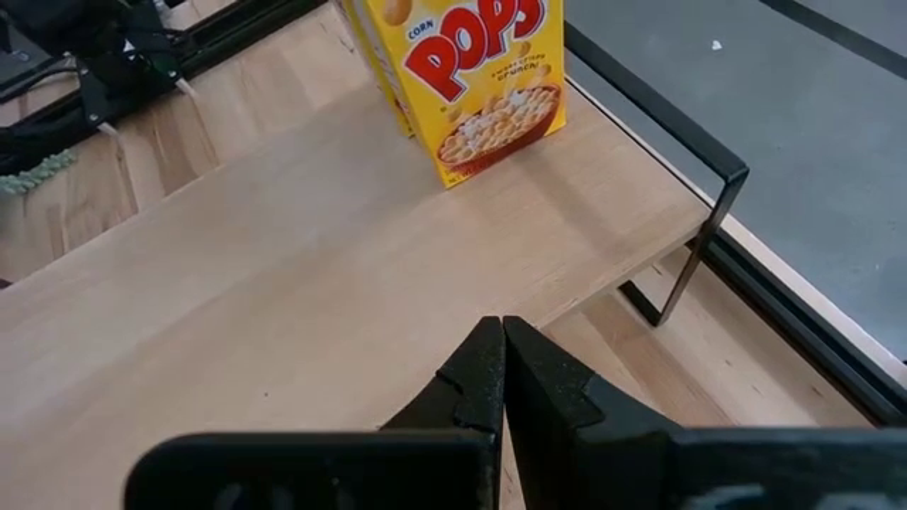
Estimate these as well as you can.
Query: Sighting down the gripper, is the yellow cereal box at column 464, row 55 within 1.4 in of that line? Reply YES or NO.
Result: NO.
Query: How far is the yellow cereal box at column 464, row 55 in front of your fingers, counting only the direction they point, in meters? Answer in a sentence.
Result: Along where the gripper points, the separation between its tips and the yellow cereal box at column 464, row 55 is 0.102 m.
